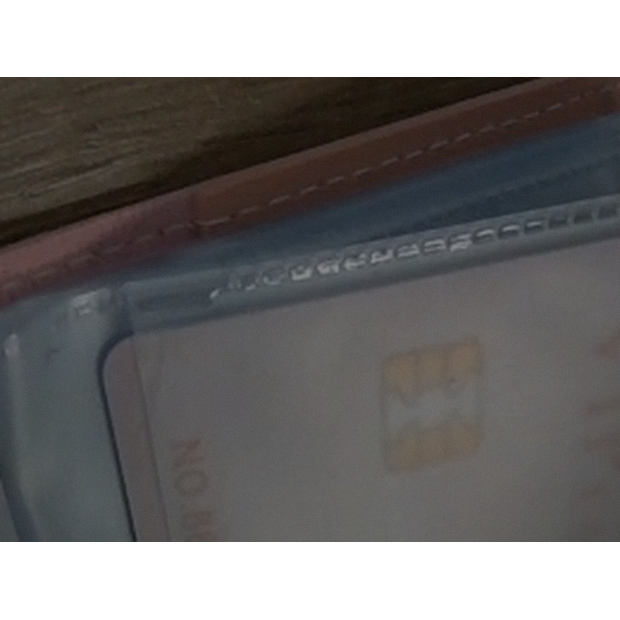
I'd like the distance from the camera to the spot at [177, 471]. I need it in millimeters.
That's 75 millimetres.

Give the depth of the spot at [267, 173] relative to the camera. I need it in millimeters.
Roughly 81 millimetres.

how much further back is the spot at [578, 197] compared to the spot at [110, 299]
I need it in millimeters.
Looks like 25 millimetres.

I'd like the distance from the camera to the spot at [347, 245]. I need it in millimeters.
Roughly 79 millimetres from the viewpoint.

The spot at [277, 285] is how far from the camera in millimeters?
About 75 millimetres.

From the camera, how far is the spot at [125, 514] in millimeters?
That's 75 millimetres.

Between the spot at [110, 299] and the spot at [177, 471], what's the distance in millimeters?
Close to 16 millimetres.

